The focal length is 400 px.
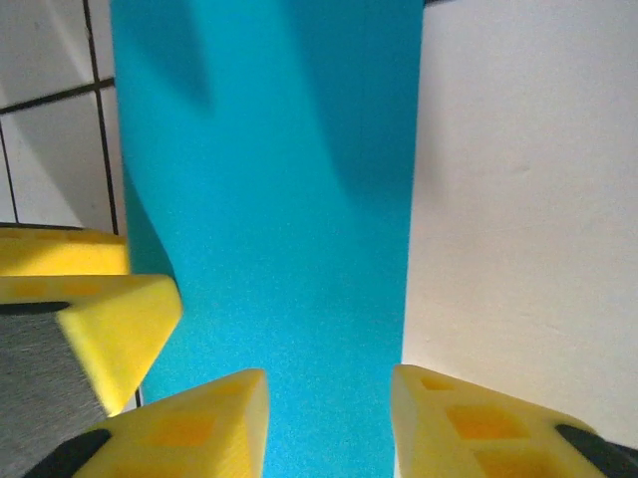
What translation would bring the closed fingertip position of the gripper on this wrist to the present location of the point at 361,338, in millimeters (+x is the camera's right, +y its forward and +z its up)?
(10, 20, 7)

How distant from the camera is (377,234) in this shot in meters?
0.105

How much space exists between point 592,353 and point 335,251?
65 mm

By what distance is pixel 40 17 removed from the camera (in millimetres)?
174

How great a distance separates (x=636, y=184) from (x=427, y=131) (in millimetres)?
43

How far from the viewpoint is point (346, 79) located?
101 mm

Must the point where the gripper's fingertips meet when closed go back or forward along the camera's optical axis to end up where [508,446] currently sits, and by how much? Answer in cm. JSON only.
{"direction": "back", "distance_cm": 3.5}

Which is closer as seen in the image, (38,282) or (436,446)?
(436,446)

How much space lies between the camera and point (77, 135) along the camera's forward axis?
17.5 cm

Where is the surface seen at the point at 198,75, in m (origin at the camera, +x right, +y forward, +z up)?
(-0.038, 0.123, 0.053)

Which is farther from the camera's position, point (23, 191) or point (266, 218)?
point (23, 191)

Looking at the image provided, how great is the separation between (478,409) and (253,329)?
0.081 metres

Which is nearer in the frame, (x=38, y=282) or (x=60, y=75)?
(x=38, y=282)

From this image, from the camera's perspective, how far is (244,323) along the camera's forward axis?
134 mm

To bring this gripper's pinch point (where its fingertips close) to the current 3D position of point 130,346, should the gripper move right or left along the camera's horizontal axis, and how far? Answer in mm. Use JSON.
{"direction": "left", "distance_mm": 55}

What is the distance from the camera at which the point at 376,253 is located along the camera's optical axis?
0.348ft

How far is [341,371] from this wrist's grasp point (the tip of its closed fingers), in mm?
26

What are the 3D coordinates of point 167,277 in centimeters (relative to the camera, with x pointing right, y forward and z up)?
(-5.1, 13.2, -1.1)

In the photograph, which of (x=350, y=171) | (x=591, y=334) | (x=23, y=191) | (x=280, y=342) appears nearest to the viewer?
(x=591, y=334)

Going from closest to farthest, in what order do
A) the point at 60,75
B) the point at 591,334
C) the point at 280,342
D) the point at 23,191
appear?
the point at 591,334 → the point at 280,342 → the point at 60,75 → the point at 23,191

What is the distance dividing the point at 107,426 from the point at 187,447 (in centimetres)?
1.7

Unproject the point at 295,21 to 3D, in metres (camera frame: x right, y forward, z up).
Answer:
(-0.006, 0.104, 0.059)

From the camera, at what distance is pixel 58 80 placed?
6.92 inches

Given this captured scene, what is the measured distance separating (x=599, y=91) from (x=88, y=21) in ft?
0.585

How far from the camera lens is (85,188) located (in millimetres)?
180

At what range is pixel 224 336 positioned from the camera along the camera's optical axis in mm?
138
